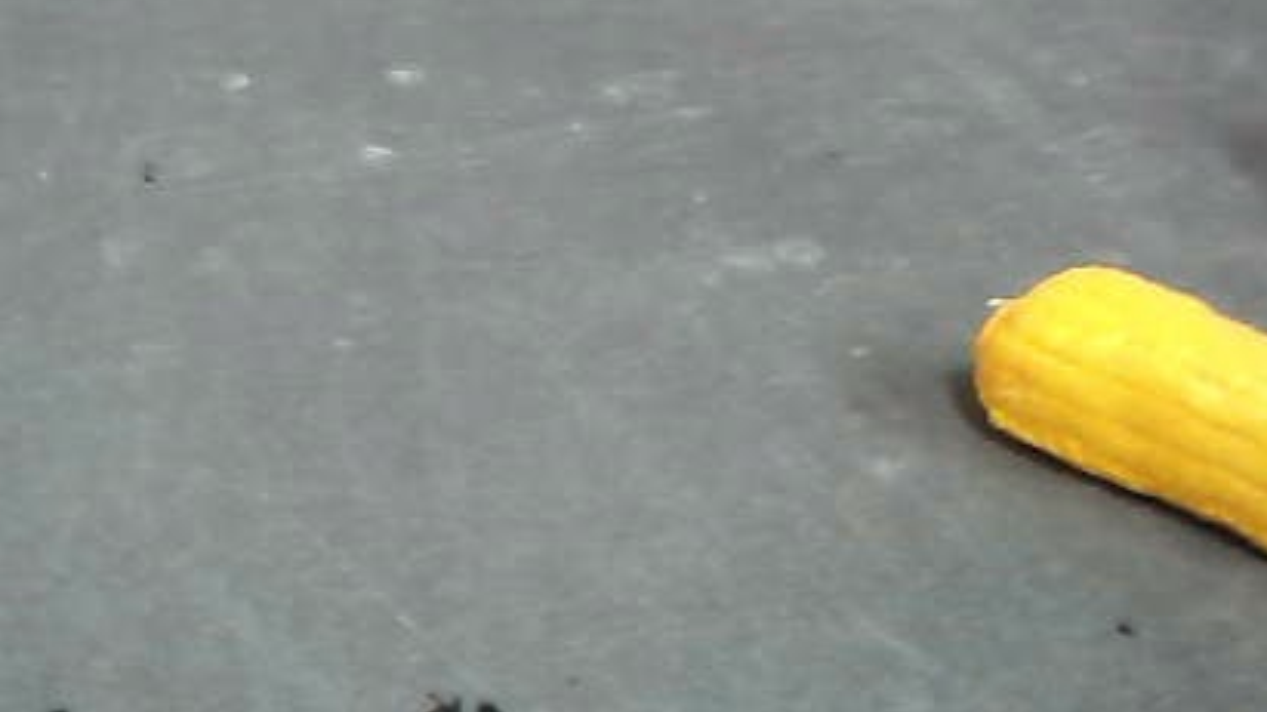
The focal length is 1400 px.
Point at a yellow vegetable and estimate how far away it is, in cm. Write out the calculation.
Position in the image: (1213, 429)
Opposite edges: (1183, 510), (1261, 332)
Apparent span = √((1261 - 1183)² + (510 - 332)²) = 194 px
Actual span ≈ 4.3 cm
Depth = focal length × actual span / apparent span = 1400 × 4.3 / 194 = 31.0 cm
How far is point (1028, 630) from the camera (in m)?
0.292
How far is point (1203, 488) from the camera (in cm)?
31.3
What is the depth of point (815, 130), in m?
0.491
